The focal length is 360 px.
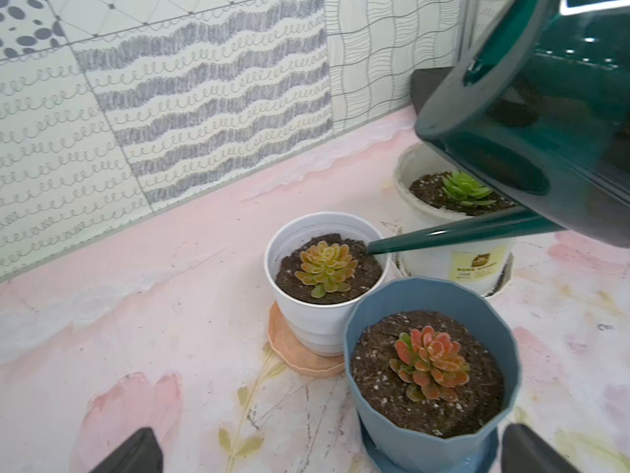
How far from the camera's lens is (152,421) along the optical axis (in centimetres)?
39.7

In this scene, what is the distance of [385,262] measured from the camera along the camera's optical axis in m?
0.37

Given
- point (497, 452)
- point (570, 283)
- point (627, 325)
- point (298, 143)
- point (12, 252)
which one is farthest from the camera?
point (298, 143)

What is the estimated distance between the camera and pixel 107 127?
0.58m

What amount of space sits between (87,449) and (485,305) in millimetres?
423

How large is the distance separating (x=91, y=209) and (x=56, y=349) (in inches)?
9.47

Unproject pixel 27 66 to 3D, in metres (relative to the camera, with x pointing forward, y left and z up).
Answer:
(0.499, 0.382, 0.212)

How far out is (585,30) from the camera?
0.16 metres

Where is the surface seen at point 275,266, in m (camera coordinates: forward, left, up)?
(0.389, 0.042, -0.031)

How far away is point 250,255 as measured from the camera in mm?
560

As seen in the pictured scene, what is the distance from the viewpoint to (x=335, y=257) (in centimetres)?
37.1

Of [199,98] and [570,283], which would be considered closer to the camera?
[570,283]

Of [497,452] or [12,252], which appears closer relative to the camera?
[497,452]

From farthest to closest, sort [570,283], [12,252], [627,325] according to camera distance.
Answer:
[12,252] → [570,283] → [627,325]

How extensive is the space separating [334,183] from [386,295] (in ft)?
1.20

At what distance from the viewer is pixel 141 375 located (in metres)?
0.44

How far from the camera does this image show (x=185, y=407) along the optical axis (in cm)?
40.4

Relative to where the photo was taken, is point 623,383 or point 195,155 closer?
point 623,383

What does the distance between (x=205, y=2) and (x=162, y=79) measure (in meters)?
0.13

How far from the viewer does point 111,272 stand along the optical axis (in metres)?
0.57

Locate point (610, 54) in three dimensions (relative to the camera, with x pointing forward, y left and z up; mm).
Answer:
(162, -138, 79)

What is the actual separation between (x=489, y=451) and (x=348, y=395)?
14.4 cm

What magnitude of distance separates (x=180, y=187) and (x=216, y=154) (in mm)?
90
